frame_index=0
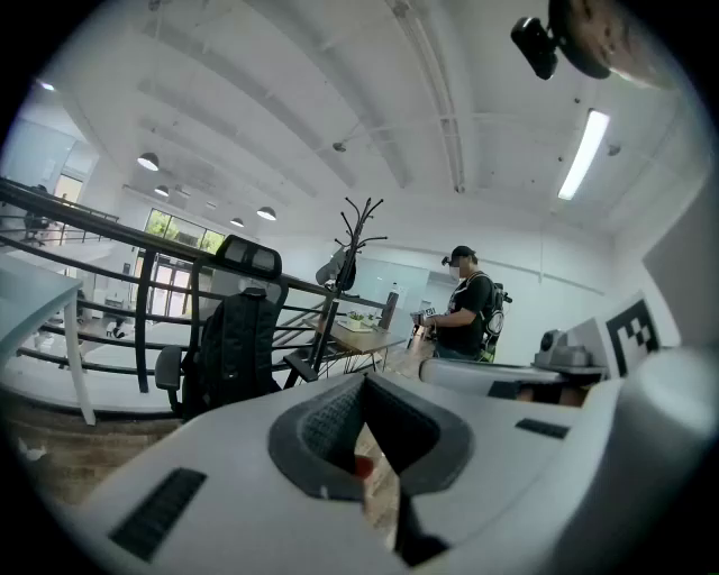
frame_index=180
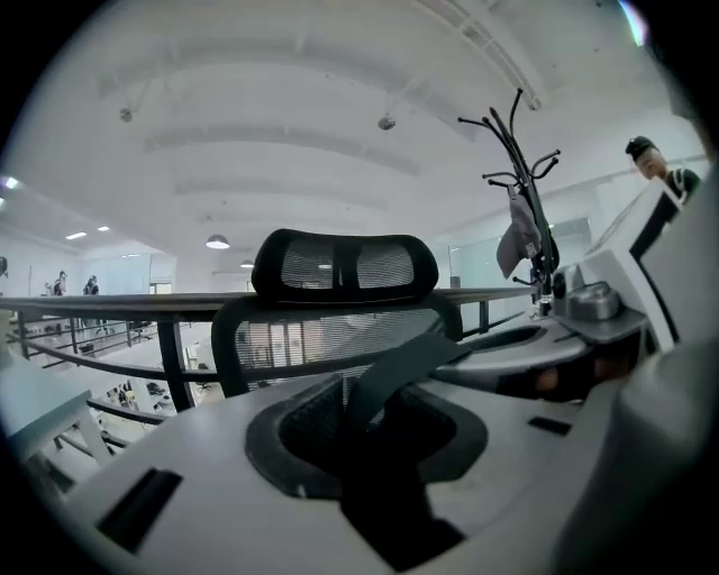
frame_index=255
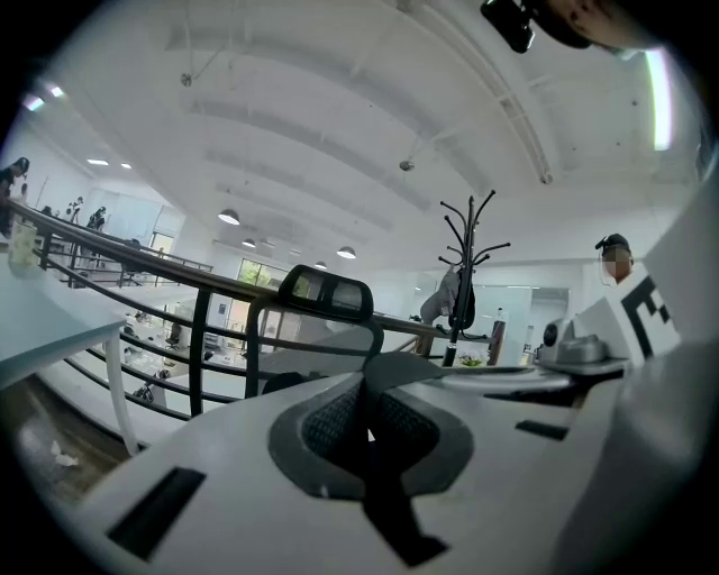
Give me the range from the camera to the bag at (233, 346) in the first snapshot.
52cm
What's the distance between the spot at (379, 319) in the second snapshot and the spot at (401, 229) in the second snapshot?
430cm
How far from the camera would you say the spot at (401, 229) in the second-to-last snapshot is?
422cm
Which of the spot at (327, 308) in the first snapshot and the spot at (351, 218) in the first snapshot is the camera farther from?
the spot at (351, 218) in the first snapshot
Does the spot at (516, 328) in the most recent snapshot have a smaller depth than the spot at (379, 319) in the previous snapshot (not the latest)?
no
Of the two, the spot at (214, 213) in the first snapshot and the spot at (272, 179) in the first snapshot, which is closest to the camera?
the spot at (272, 179) in the first snapshot
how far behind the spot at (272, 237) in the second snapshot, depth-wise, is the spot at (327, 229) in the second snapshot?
429cm
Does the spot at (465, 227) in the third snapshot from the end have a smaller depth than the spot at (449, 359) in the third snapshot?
no
